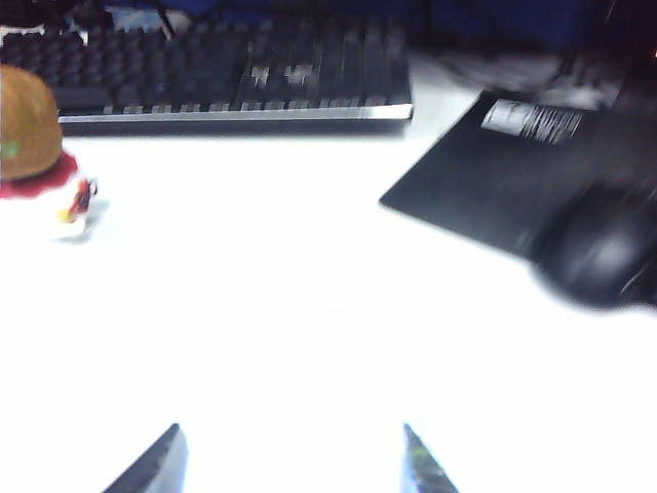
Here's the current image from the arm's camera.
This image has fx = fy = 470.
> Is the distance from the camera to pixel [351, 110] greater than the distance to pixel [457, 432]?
Yep.
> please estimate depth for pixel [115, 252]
0.296m.
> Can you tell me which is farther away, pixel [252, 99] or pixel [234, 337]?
Pixel [252, 99].
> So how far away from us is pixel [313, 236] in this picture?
0.301m.
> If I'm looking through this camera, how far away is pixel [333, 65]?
0.391m.
